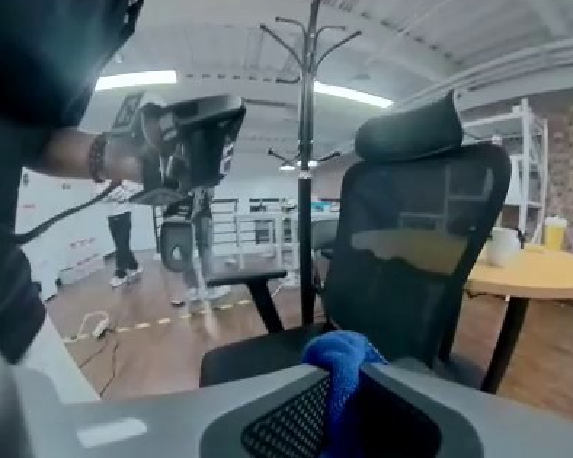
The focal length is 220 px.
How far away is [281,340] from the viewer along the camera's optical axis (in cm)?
64.0

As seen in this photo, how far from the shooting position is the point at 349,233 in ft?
2.11

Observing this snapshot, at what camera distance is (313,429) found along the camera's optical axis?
2.80 inches

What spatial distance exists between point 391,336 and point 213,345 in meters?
1.32

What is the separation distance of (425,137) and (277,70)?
3599mm

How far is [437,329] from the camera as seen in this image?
1.013 ft

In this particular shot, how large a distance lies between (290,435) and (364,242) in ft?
1.82

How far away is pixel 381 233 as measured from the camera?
1.698 ft

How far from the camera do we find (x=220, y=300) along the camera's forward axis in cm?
206.9

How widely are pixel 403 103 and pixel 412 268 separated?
11.873ft

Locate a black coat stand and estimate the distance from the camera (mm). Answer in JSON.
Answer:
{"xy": [306, 134], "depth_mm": 779}

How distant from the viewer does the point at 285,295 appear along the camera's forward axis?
84.17 inches

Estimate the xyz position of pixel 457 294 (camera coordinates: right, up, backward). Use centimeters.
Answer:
(29.4, -11.1, -29.4)

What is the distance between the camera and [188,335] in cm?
148.0

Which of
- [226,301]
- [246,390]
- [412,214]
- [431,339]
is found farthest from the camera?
[226,301]

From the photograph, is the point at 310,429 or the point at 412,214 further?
the point at 412,214

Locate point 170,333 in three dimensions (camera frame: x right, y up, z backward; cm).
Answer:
(-88.3, -72.5, -149.5)

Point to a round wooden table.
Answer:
(541, 271)

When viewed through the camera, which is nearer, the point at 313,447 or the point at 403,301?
the point at 313,447
